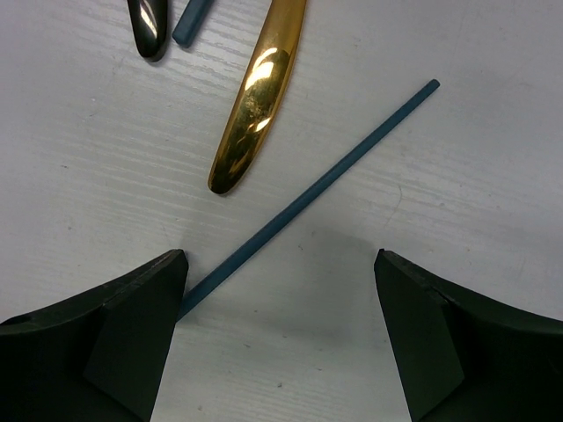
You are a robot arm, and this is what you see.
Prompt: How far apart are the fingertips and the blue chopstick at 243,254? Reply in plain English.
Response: Straight-line range from the fingertips to the blue chopstick at 243,254: 0.016 meters.

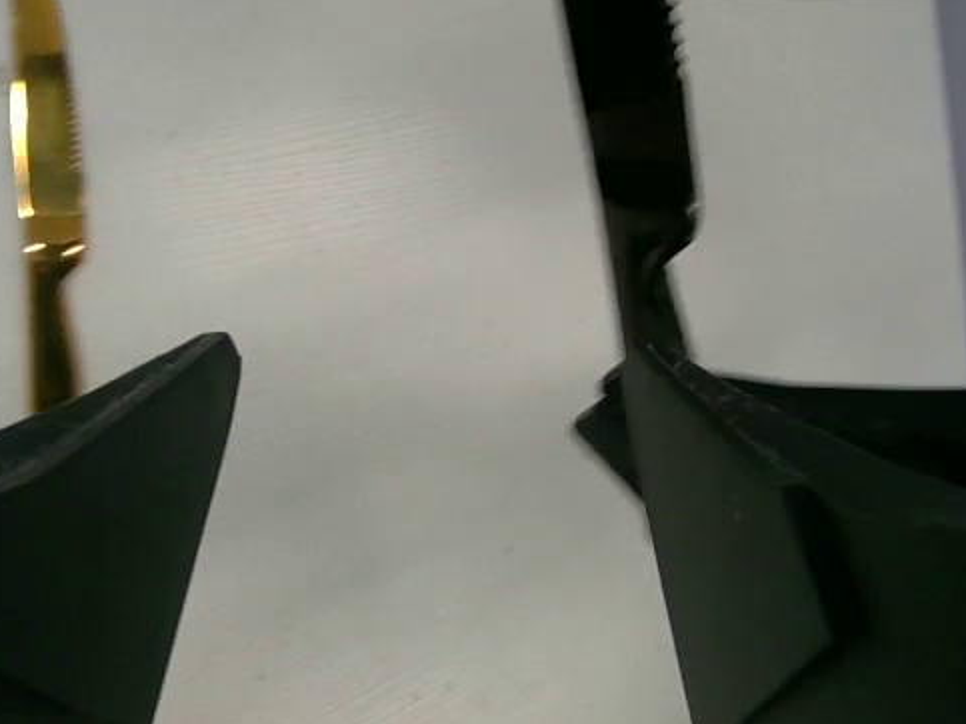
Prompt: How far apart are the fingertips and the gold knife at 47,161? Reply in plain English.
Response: Straight-line range from the fingertips to the gold knife at 47,161: 0.187 meters.

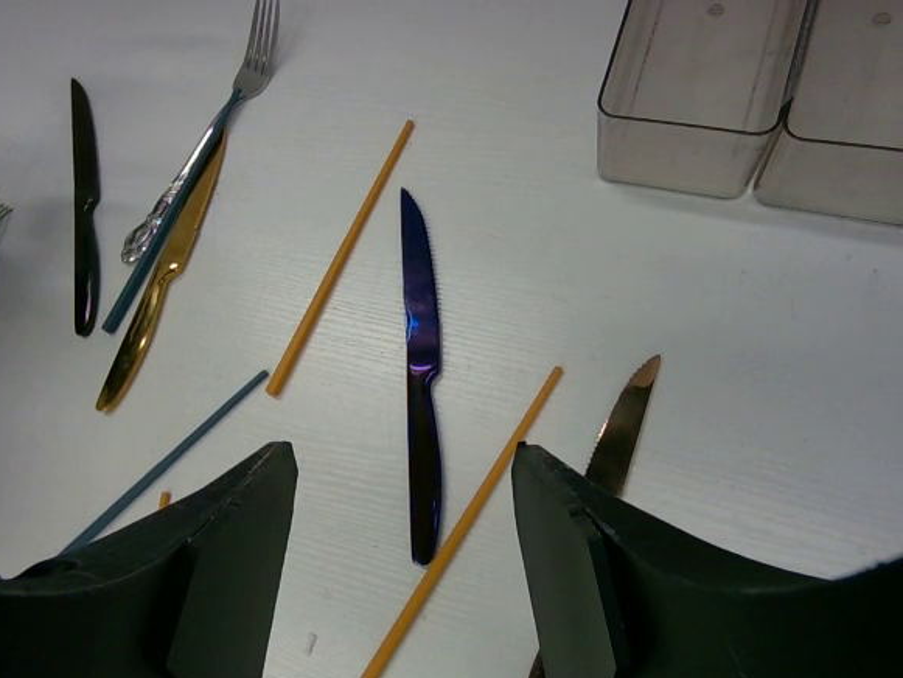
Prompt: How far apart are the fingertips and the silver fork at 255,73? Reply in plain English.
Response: Straight-line range from the fingertips to the silver fork at 255,73: 0.363 meters.

